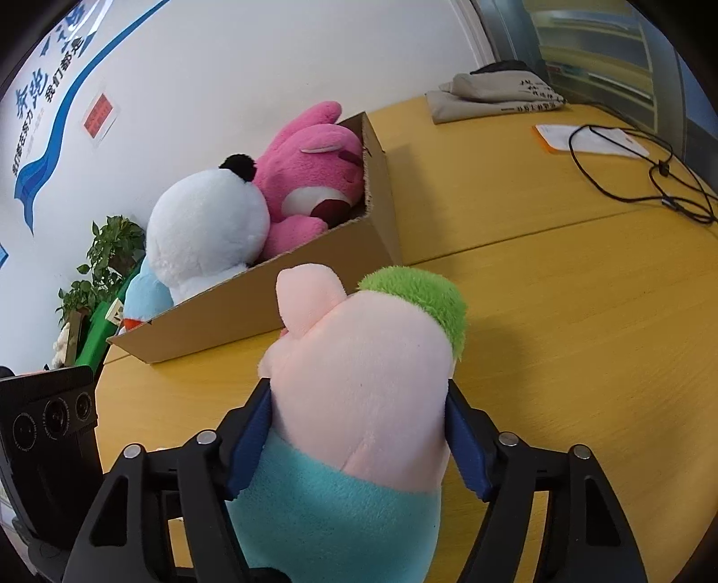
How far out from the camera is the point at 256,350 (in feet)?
0.86

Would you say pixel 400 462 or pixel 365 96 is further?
pixel 365 96

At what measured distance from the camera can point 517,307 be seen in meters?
0.17

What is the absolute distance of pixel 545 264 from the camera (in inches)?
7.02

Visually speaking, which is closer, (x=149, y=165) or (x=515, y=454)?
(x=515, y=454)

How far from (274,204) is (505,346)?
0.27 m

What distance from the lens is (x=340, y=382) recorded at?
0.09 m

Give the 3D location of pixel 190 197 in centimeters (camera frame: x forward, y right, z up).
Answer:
(21.1, -15.5, 10.5)

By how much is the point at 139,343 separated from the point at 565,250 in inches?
19.37

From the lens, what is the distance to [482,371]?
0.16 m

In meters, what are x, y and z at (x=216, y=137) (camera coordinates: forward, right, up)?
(0.787, -0.519, 0.638)

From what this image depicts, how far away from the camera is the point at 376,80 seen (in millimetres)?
652

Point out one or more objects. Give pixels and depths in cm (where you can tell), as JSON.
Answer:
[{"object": "yellow table", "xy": [561, 314], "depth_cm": 15.2}, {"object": "paper", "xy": [592, 139]}, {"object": "box", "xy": [251, 312], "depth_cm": 23.8}, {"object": "pink bear", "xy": [314, 157], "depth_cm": 25.6}, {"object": "potted plant", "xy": [107, 255]}, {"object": "white plush", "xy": [207, 224], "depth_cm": 21.6}]

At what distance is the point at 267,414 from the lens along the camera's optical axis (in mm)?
94

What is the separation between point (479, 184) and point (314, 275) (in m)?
0.25

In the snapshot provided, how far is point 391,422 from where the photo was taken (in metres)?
0.09

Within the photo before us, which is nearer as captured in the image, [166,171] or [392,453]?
[392,453]

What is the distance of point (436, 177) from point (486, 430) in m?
0.32
